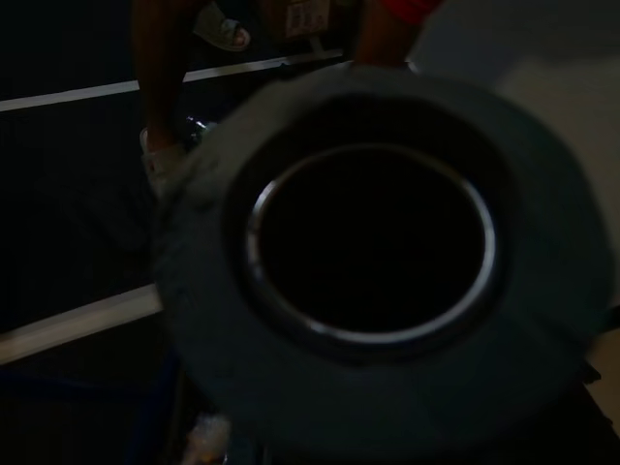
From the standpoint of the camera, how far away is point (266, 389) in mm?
76

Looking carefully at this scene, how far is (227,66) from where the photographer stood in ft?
3.344

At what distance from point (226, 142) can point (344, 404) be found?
0.172 feet

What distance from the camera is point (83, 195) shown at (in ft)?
2.709

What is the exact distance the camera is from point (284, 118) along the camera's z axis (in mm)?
63

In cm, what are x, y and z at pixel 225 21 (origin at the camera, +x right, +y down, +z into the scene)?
(-23.0, -54.4, 103.8)

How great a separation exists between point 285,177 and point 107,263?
0.804 m

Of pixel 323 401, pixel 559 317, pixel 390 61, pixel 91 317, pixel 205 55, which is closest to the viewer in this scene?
pixel 559 317

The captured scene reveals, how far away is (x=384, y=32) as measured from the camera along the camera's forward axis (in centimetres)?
46.1

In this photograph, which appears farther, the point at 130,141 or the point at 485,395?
the point at 130,141

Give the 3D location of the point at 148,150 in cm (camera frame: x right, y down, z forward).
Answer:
(-34.5, -15.9, 82.6)

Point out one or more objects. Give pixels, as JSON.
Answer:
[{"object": "handle", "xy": [373, 248]}]

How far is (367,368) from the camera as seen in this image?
7.3cm

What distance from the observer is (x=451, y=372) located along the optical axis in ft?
0.239

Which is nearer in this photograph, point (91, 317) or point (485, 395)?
point (485, 395)

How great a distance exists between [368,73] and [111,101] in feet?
3.454

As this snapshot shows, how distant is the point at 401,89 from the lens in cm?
5.7

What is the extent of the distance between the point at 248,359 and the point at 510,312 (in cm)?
4.9
